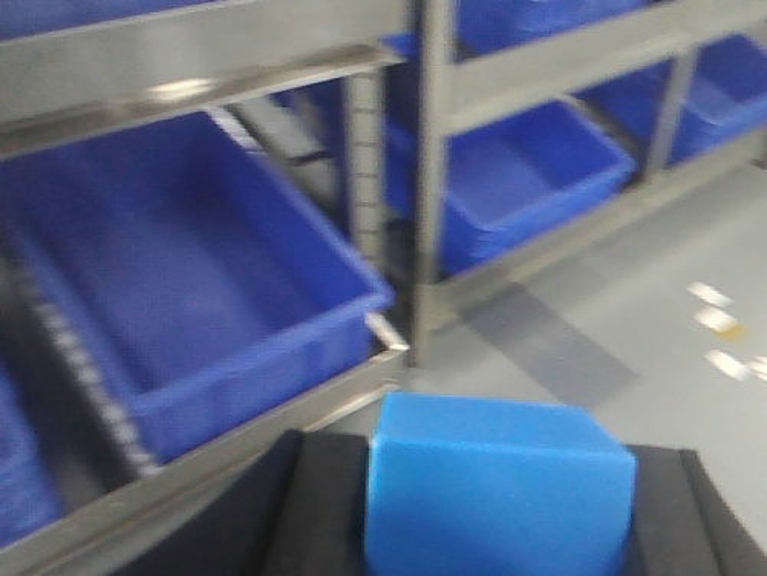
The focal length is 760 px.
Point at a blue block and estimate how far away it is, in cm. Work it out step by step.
Position in the image: (501, 498)
Opposite edges: (366, 541), (621, 559)
Apparent size = sqrt((621 - 366)^2 + (559 - 541)^2) = 256 px
Real size ≈ 3.4 cm
Distance = focal length * real size / apparent size = 760 * 3.4 / 256 = 10.1 cm
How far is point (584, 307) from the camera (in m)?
1.445
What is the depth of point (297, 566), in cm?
8.4
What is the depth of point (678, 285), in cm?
152.9
